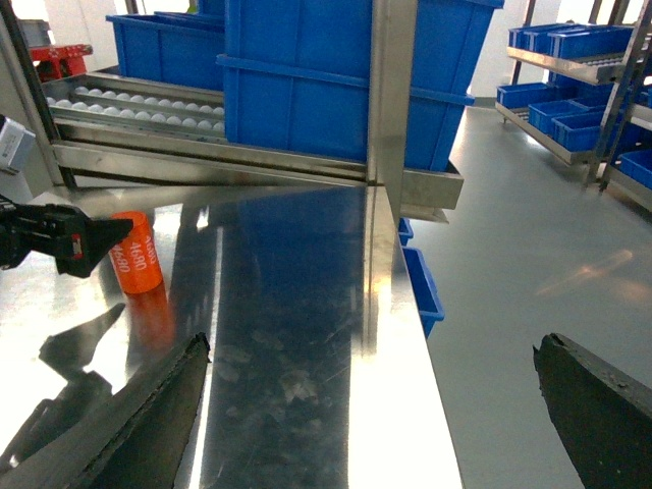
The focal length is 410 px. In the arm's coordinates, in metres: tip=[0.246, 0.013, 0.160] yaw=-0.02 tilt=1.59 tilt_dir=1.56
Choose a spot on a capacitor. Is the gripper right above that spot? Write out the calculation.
Capacitor: pixel (136, 265)
Where the gripper would land: below the picture
Error right in the picture ≈ -0.230 m
Error up in the picture ≈ 0.298 m
Picture right, in the arm's axes = (cos(yaw), sin(yaw)) = (cos(-0.02), sin(-0.02)) = (1.000, -0.020)
Picture up, in the arm's axes = (-sin(yaw), cos(yaw)) = (0.020, 1.000)
Move = error right × picture right + error up × picture up = -0.230 × (1.000, -0.020) + 0.298 × (0.020, 1.000) = (-0.224, 0.303) m
New position = tip + move = (0.246, 0.013) + (-0.224, 0.303) = (0.022, 0.316) m
Distance to move = √((-0.224)² + 0.303²) = 0.377 m
Lined up (within 0.02 m)? 0.377 ≥ 0.02, so no
